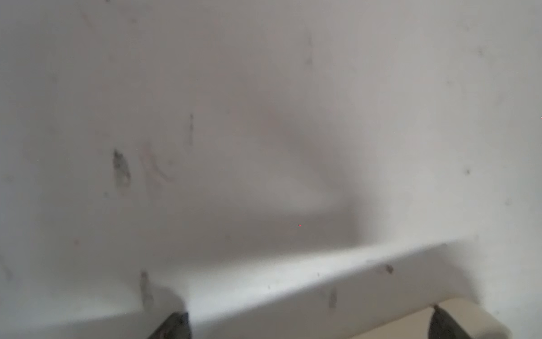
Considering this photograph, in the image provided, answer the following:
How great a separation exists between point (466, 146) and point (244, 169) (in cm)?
8.5

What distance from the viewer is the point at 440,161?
109 millimetres

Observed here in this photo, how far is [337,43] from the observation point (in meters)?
0.09

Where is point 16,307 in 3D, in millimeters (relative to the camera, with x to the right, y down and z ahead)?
(-68, 35, 92)

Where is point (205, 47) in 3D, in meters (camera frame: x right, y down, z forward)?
(-0.018, -0.033, 0.087)

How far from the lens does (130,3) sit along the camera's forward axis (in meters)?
0.08

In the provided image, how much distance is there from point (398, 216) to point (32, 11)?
123 mm

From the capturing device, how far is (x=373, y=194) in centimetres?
10.7

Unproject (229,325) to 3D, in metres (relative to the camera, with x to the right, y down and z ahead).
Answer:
(-0.013, 0.049, 0.107)

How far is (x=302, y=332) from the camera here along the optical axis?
114 mm

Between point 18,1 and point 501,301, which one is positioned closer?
point 18,1

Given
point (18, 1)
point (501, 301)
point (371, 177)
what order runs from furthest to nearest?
point (501, 301) > point (371, 177) > point (18, 1)

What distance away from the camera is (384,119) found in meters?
0.10

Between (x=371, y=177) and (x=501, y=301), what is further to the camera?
(x=501, y=301)

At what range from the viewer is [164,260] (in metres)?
0.10

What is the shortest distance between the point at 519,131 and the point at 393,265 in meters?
0.07

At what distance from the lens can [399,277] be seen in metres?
0.12

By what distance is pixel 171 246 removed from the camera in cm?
9.7

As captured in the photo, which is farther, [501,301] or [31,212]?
[501,301]

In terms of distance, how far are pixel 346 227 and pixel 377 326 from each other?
0.04 meters

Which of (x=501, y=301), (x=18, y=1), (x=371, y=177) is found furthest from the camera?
(x=501, y=301)
